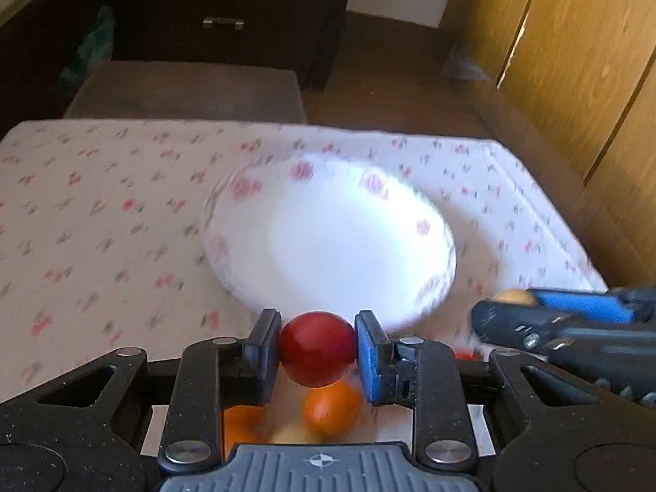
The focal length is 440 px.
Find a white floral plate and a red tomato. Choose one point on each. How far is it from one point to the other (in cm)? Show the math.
White floral plate: at (300, 234), depth ≈ 34.3 cm
Red tomato: at (317, 349), depth ≈ 13.6 cm
Offset in the image plane ≈ 3.5 cm
Depth offset = 34.3 − 13.6 = 20.7 cm
Total distance = √(offset in the image plane² + depth offset²) = √(3.5² + 20.7²) = 21.0 cm
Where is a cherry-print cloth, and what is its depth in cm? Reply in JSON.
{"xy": [68, 256], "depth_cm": 28.2}
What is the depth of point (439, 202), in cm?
42.1
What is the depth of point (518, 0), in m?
0.97
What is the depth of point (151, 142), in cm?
40.7
